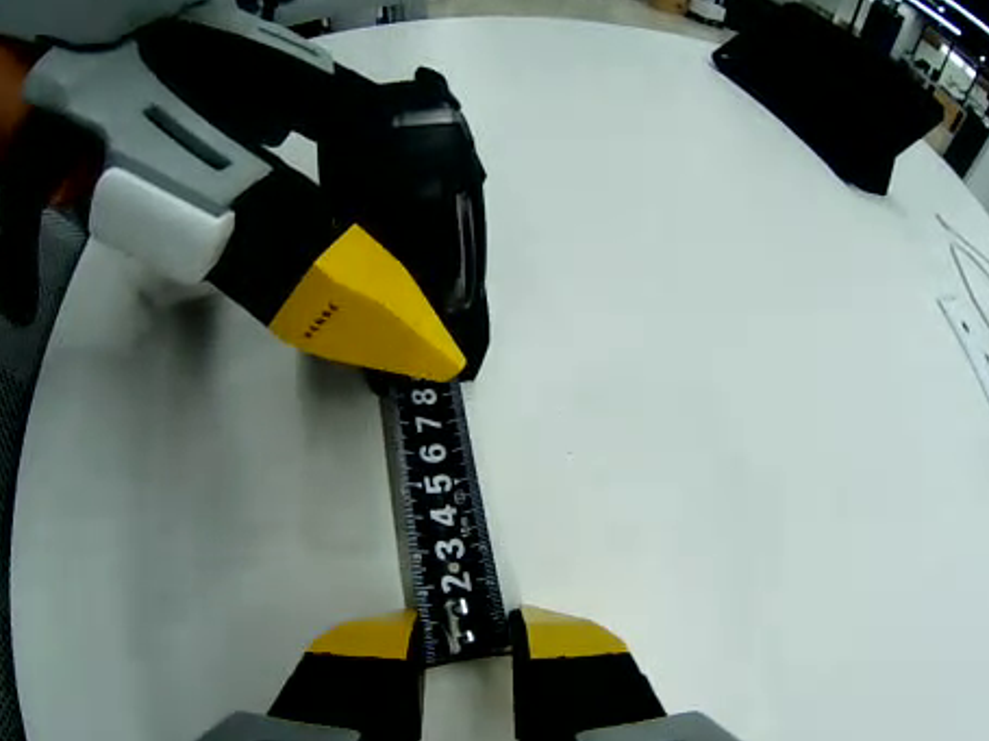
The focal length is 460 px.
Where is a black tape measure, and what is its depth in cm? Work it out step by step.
Location: (442, 524)
Opposite edges: (399, 524), (484, 506)
Apparent size = √((484 − 399)² + (524 − 506)²) = 87 px
Physical size ≈ 2.5 cm
Distance = focal length × physical size ÷ apparent size = 460 × 2.5 ÷ 87 = 13.2 cm
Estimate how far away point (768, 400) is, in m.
0.158
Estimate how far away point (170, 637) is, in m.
0.119
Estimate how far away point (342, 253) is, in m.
0.097
